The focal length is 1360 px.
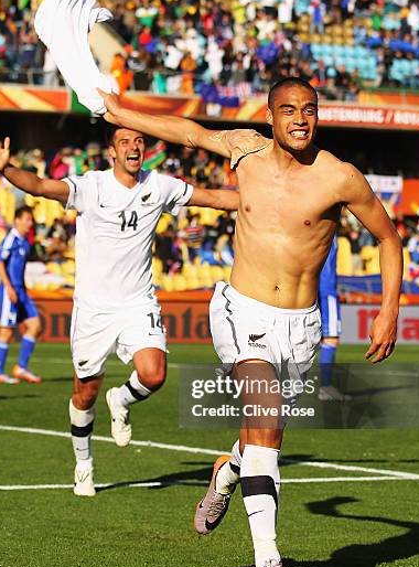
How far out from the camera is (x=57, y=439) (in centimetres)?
1386

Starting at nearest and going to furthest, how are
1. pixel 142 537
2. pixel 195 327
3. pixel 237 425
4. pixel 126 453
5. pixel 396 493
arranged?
pixel 142 537 < pixel 396 493 < pixel 126 453 < pixel 237 425 < pixel 195 327

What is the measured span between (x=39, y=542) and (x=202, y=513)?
1.13m

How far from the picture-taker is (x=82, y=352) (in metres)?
10.2

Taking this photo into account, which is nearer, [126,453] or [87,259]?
[87,259]

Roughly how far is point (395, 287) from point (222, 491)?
1695mm

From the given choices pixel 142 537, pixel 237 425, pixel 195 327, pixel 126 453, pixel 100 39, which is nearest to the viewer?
pixel 142 537

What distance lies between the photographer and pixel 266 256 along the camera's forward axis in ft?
22.9

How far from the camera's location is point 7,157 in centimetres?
815

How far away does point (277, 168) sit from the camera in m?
7.03

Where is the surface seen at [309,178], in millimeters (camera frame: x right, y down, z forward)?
(507, -535, 6927)

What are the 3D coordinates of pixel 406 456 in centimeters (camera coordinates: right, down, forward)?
(187, 164, 1294)

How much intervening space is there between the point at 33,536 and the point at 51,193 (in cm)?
259

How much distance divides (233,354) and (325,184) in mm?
980

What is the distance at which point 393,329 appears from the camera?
21.7 ft

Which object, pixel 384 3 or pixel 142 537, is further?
pixel 384 3

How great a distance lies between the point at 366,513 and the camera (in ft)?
30.8

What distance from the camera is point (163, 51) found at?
118 ft

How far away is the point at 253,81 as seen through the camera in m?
36.1

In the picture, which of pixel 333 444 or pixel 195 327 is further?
pixel 195 327

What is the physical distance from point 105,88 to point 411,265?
28098 mm

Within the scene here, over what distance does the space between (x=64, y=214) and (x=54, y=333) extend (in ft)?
14.9

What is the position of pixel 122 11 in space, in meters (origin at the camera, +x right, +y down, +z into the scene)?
(-2.31, -7.26, 36.43)
